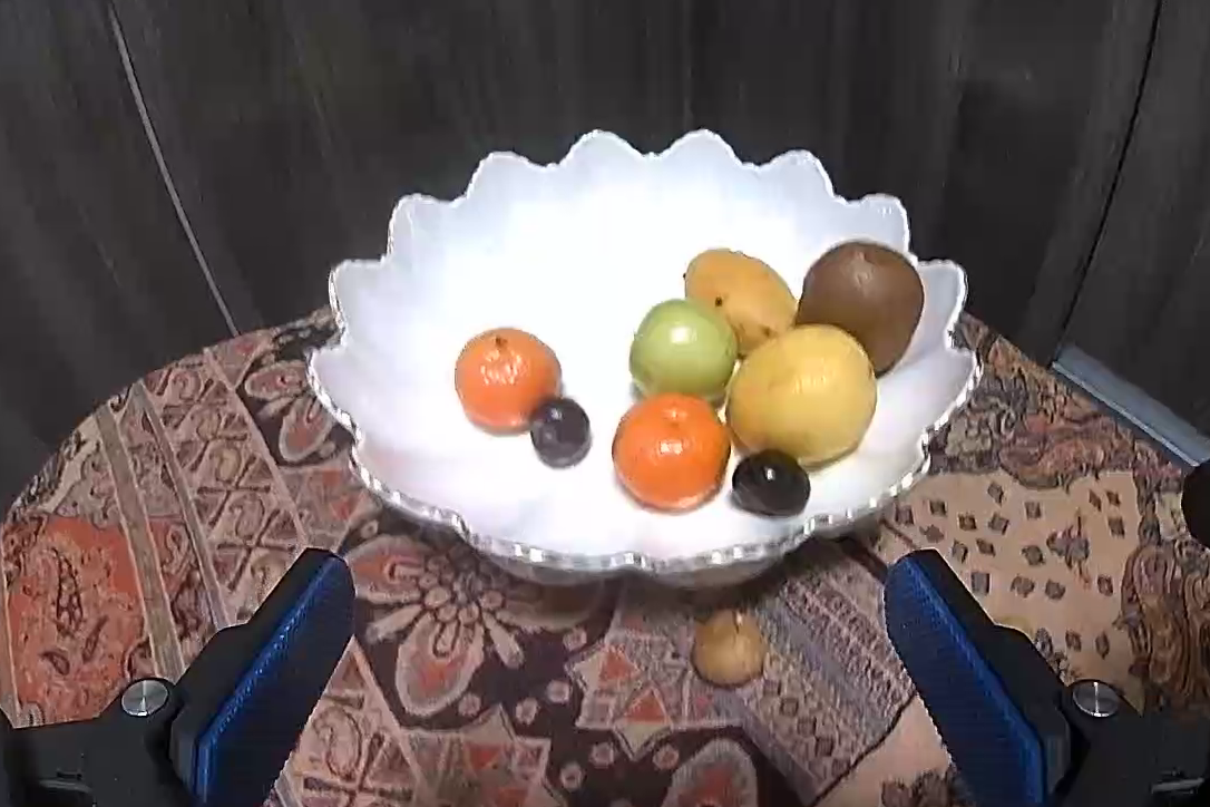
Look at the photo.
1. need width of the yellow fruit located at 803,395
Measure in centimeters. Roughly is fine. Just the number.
6
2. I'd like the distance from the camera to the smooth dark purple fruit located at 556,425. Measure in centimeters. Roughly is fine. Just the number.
28
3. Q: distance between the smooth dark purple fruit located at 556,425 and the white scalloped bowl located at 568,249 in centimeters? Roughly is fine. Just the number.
13
